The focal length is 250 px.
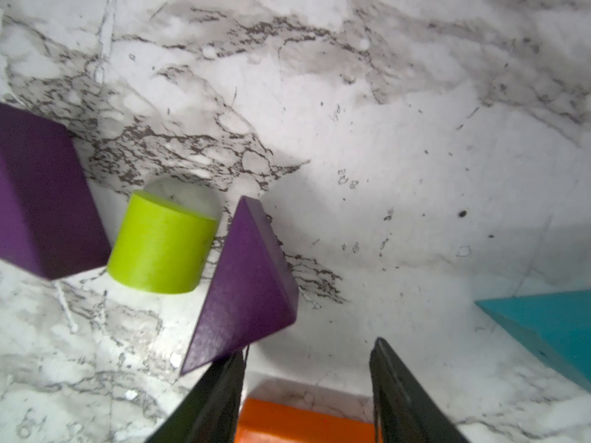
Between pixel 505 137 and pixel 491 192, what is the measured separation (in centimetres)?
2.3

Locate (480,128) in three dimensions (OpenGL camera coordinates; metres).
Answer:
(0.080, 0.037, -0.102)

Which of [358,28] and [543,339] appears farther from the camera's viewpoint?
[358,28]

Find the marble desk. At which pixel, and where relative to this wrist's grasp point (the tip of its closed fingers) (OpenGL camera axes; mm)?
(424, 154), offset (49, 76, -7)

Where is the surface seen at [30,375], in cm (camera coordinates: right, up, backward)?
(-11.2, -6.1, -11.4)

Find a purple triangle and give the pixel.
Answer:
(247,283)

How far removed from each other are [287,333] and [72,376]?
9.3cm

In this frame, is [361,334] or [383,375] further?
[361,334]

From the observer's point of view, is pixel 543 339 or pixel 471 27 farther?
pixel 471 27

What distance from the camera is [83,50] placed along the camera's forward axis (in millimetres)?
110

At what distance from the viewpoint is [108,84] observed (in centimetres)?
11.0

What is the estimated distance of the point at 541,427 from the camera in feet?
0.33

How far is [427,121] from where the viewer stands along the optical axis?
4.05 inches

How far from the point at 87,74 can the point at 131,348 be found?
0.363 feet

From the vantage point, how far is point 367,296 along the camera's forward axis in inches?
4.14

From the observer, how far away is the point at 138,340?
111 mm

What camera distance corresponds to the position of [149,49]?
10.9 centimetres

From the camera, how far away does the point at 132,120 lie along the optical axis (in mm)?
110

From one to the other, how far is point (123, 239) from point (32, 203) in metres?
0.03
